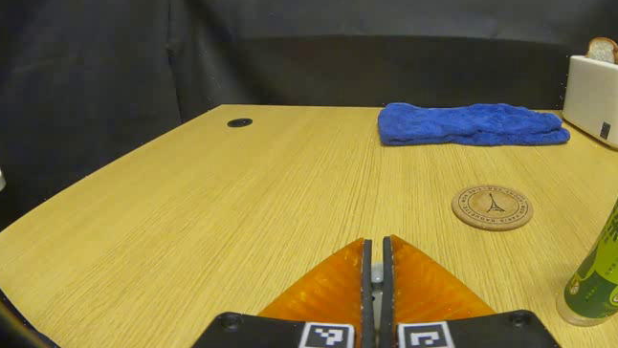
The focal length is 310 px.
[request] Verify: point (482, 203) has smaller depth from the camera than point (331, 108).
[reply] Yes
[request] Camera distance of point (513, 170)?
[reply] It's roughly 13.5 inches from the lens.
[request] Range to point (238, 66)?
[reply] That's 30.1 inches.
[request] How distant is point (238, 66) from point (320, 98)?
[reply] I get 10.1 inches.
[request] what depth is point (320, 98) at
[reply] About 28.3 inches.
